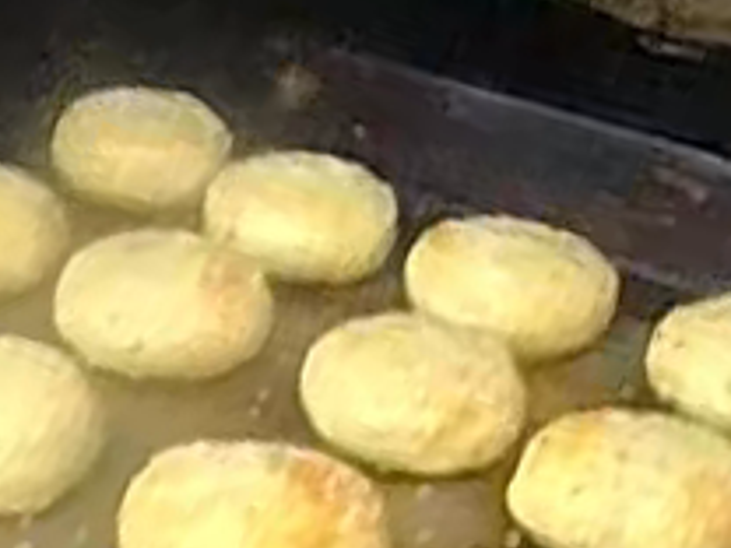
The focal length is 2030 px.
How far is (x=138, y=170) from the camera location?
27.06 inches

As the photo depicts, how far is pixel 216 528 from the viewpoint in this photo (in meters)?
0.471

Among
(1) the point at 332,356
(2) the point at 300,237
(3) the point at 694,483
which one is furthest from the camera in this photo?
(2) the point at 300,237

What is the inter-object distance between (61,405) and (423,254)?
16.6 cm

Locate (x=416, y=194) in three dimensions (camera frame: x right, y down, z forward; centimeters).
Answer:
(1.8, -2.8, 72.1)

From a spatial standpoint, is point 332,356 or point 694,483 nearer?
point 694,483

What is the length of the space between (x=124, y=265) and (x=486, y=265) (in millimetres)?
118

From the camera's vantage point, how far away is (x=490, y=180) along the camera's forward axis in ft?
2.349

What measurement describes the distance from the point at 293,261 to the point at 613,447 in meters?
0.169

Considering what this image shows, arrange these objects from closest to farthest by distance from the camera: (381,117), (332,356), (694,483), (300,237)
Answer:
(694,483) → (332,356) → (300,237) → (381,117)

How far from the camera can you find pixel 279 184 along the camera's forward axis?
0.682 m

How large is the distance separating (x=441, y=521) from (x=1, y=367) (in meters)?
0.122

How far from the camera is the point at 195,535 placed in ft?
1.548

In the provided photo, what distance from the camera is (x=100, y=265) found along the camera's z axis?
0.595 meters

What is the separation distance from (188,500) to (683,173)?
0.905 ft

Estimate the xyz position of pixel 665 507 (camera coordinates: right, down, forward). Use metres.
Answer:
(0.075, 0.058, 0.508)

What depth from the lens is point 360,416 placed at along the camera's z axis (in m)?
0.554

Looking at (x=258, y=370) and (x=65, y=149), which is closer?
(x=258, y=370)

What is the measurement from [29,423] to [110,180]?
18.1cm

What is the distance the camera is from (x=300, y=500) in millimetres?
481

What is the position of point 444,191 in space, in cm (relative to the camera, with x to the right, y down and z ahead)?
(2.8, -2.9, 71.9)

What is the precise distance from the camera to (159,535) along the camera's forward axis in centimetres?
47.6

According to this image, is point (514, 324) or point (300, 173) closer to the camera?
point (514, 324)
